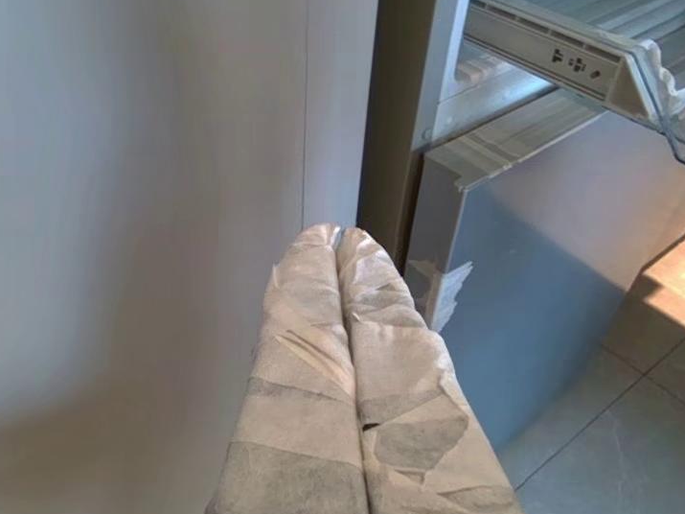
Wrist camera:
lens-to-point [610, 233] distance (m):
0.860
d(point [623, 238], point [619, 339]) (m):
0.584
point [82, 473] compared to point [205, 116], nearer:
point [205, 116]
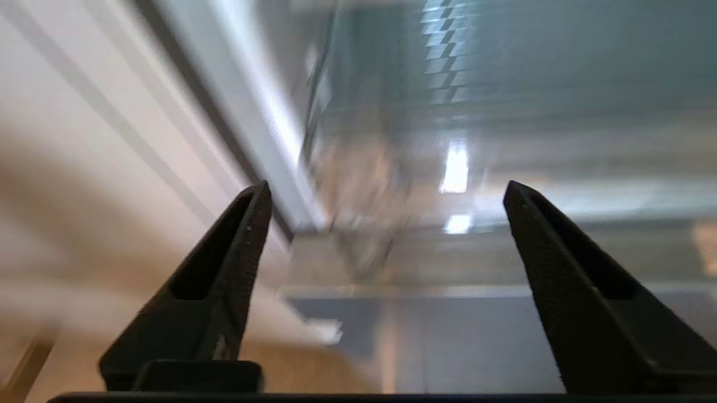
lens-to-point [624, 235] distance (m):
0.321
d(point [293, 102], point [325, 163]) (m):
0.064
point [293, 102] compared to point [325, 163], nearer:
point [293, 102]
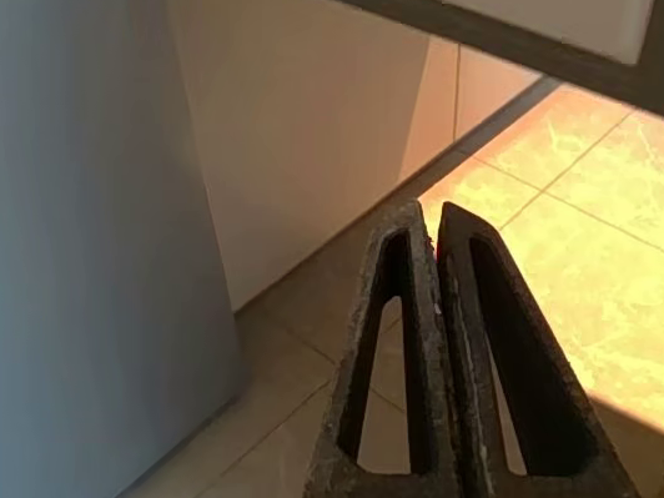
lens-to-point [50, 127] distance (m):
0.791
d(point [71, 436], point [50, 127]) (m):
0.411
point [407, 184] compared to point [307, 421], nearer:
point [307, 421]
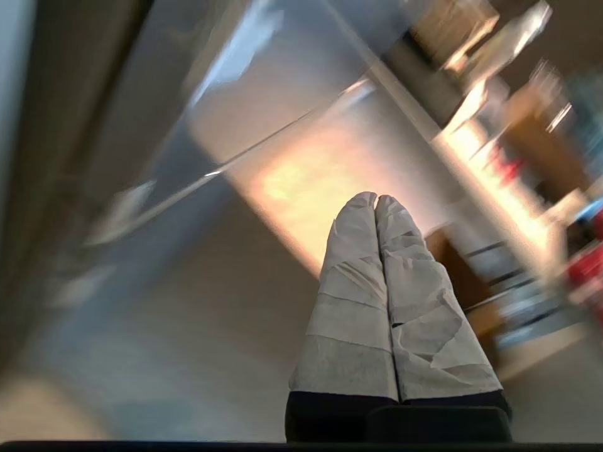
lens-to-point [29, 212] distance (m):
0.389
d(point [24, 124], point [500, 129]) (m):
1.079
